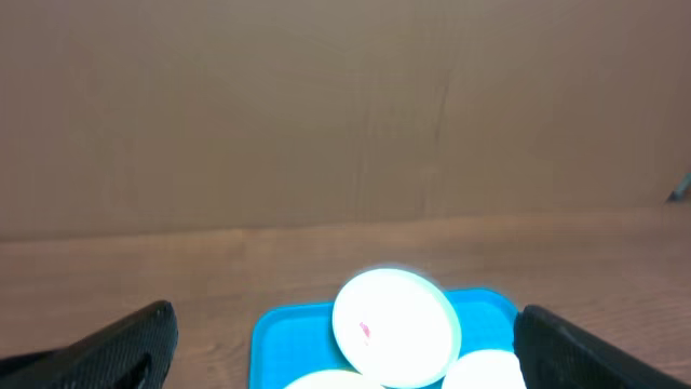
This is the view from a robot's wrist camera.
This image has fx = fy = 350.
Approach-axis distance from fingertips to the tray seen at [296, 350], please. 27.7 cm along the approach axis.
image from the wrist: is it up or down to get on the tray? Down, in its own frame.
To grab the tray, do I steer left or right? From what I can see, left.
